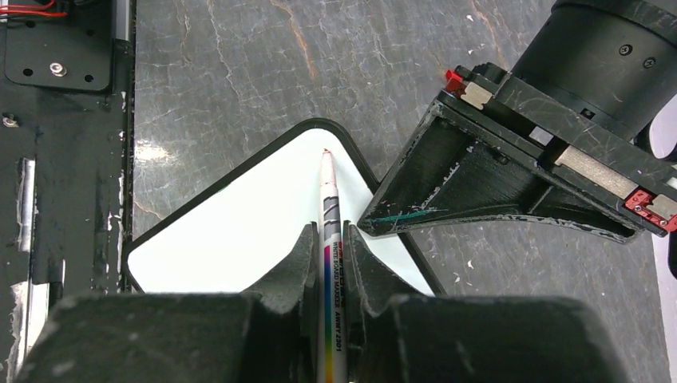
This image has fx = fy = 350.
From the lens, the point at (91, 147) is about 0.286m away.
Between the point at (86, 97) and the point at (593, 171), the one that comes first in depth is the point at (593, 171).
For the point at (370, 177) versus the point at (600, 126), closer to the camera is the point at (600, 126).
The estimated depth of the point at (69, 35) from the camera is 0.282m.
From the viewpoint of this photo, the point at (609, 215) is 0.136m away.
